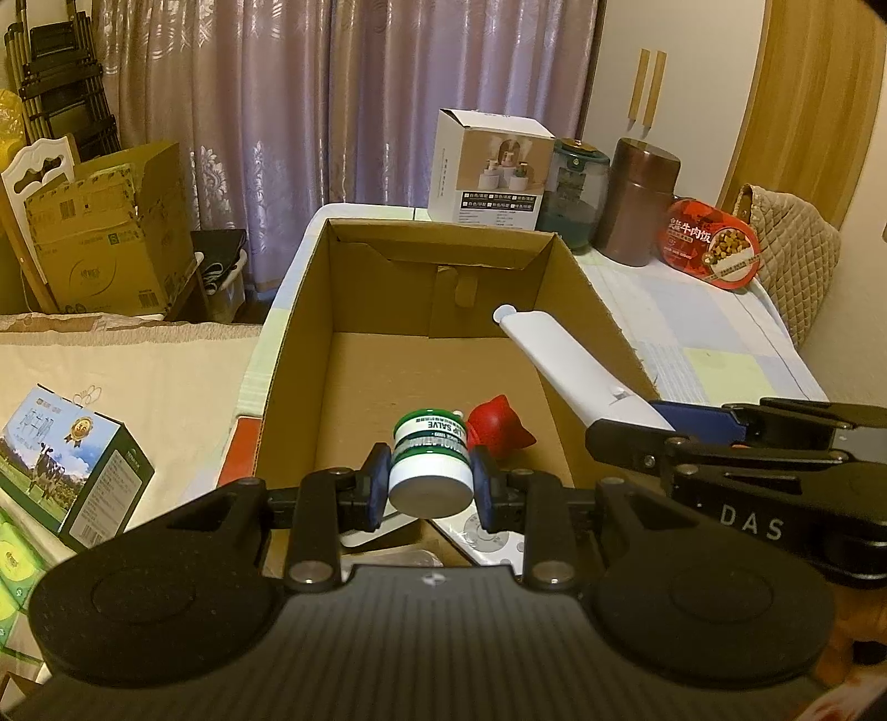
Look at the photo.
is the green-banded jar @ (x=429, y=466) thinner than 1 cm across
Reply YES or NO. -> NO
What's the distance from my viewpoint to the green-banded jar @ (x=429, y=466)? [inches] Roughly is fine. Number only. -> 5
